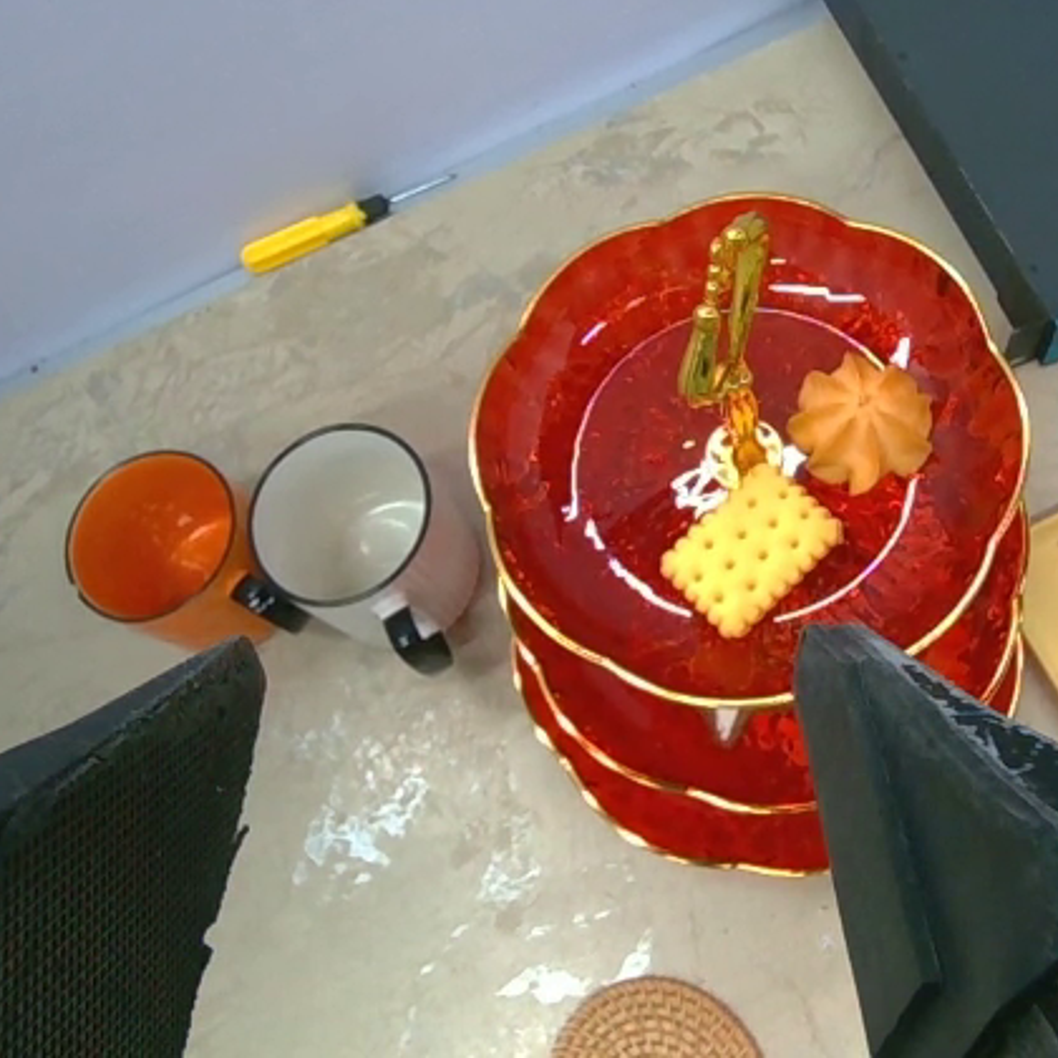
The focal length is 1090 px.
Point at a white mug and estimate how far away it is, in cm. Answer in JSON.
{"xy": [384, 603], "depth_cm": 48.4}
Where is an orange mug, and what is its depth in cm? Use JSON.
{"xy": [159, 547], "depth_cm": 56.6}
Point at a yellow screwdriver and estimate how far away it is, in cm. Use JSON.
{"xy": [346, 220], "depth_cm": 67.9}
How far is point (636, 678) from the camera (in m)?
0.292
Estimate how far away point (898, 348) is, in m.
0.328
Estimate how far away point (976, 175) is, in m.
0.568
